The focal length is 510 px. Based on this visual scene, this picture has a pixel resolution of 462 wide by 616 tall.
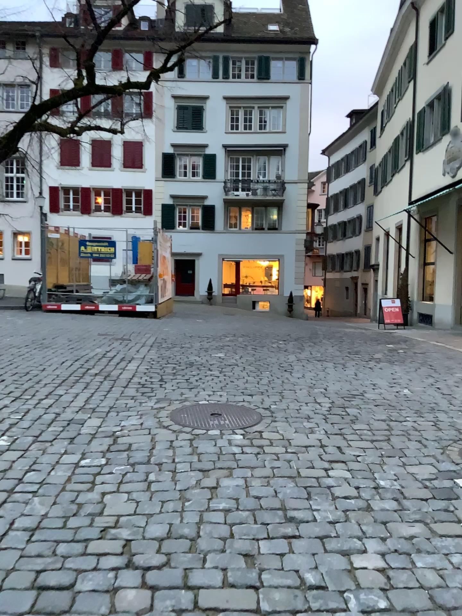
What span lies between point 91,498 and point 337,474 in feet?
4.77

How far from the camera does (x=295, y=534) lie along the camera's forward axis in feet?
8.06

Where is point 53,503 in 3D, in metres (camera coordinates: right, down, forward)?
(-0.94, 1.07, 2.73)

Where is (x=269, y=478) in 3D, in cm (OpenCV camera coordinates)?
(24, 106, 306)

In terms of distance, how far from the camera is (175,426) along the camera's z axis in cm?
402

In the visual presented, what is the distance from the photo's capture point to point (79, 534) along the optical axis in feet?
7.96

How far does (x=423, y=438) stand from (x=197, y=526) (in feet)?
6.88

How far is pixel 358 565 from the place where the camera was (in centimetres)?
223

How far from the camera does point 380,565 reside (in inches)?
88.1

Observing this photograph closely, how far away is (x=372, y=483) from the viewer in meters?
3.03

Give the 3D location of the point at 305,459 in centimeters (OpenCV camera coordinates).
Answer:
(50, 104, 337)

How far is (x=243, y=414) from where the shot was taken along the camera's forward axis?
4.35 m

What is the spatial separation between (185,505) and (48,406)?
2128mm

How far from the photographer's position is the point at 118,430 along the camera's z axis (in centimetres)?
386

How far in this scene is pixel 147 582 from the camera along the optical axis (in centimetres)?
208
